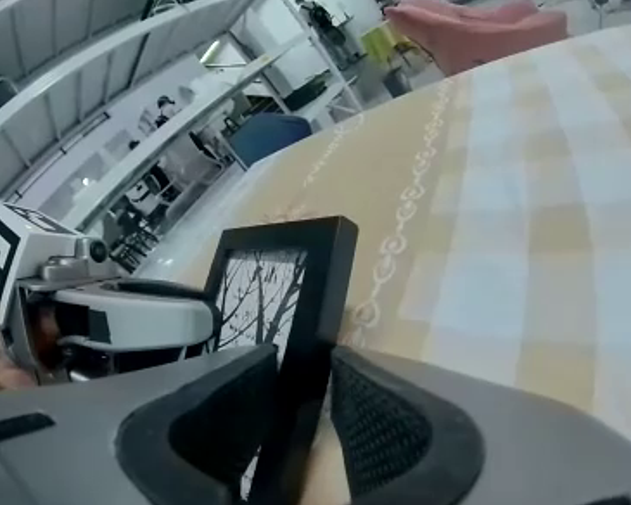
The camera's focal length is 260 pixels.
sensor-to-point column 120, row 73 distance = 908 mm
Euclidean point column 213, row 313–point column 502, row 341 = 150 mm
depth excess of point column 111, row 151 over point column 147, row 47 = 3717 mm
